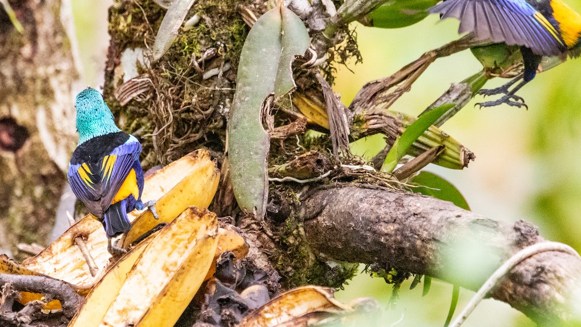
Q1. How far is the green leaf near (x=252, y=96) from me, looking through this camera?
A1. Approximately 40.9 centimetres.

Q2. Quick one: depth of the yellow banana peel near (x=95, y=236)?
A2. Approximately 43.2 centimetres.

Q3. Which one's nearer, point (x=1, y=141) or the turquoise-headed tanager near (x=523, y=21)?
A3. The turquoise-headed tanager near (x=523, y=21).

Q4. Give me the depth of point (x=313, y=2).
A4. Approximately 44.6 centimetres.

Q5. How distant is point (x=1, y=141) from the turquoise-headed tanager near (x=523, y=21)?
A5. Approximately 35.5 centimetres.

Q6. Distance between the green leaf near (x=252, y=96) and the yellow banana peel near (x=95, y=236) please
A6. Approximately 10.9 centimetres.

